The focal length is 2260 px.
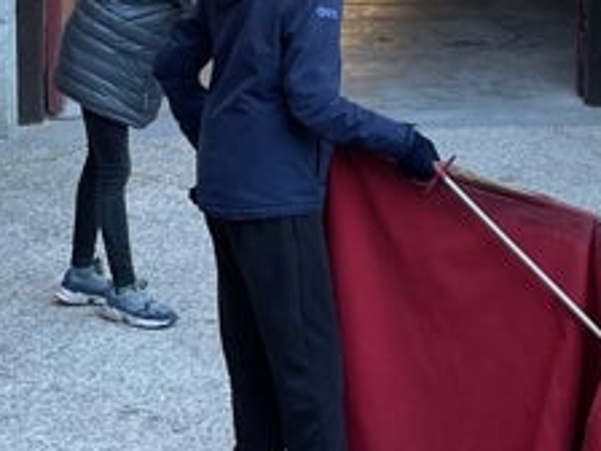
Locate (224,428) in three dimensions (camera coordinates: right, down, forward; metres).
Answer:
(-0.22, 0.58, 6.59)

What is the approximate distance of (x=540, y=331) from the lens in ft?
16.0

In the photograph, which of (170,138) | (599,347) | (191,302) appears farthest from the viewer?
(170,138)

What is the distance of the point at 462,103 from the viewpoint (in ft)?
39.5

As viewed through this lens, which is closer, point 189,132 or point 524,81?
point 189,132

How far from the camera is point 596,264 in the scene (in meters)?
4.80

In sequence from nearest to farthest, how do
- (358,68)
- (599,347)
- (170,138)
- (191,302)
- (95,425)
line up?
(599,347)
(95,425)
(191,302)
(170,138)
(358,68)

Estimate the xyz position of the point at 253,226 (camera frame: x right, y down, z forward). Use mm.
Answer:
(-102, 3, 5005)

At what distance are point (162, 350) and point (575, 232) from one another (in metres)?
2.85

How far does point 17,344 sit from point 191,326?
58cm

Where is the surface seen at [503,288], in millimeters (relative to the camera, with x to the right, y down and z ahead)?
(441, 138, 4933)

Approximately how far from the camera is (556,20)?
15.0m

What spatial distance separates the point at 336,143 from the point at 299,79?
0.17 m

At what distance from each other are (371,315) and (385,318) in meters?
0.03

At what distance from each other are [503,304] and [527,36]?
31.3 feet

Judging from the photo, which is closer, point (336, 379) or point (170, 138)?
point (336, 379)

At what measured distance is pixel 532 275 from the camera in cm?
486

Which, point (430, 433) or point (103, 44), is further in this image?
point (103, 44)

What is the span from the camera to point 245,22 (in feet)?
16.4

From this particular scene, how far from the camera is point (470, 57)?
13.5 m

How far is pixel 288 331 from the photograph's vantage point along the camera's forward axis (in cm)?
503

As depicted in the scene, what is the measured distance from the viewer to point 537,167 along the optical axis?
10292 millimetres

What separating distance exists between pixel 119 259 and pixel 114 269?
0.26 feet
